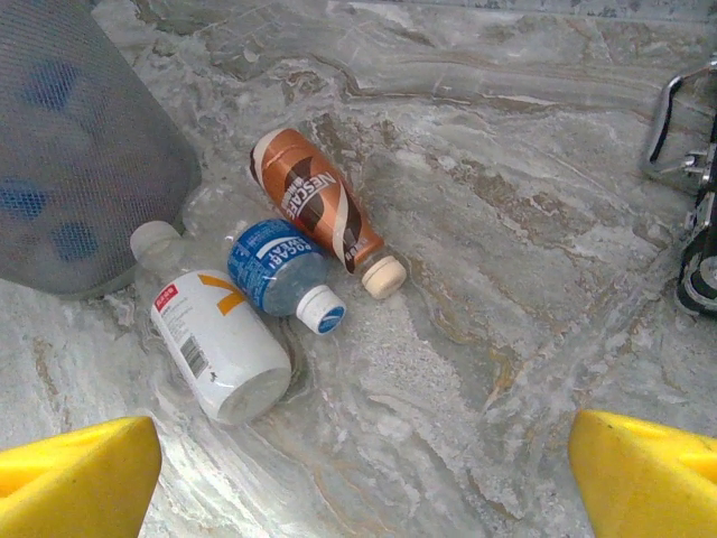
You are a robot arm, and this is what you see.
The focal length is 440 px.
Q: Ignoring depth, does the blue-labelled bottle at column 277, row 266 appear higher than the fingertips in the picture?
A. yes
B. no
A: A
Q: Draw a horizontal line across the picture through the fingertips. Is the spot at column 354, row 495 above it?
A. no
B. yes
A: A
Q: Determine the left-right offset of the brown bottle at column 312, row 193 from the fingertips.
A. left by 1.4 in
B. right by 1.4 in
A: A
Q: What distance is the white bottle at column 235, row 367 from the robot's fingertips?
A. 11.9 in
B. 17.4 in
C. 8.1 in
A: C
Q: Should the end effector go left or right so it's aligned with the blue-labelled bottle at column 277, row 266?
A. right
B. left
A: B
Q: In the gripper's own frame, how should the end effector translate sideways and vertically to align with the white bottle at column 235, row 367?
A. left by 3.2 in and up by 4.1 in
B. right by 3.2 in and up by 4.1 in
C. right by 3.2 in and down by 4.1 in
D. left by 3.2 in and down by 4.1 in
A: D
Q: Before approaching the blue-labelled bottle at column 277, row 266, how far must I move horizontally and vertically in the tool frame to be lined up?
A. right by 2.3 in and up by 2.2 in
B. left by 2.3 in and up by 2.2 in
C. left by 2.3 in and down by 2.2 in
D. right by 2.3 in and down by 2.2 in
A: C
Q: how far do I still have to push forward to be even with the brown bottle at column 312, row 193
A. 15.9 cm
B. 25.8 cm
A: B
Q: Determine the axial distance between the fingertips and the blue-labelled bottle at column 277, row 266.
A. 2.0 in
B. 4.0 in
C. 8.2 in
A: C
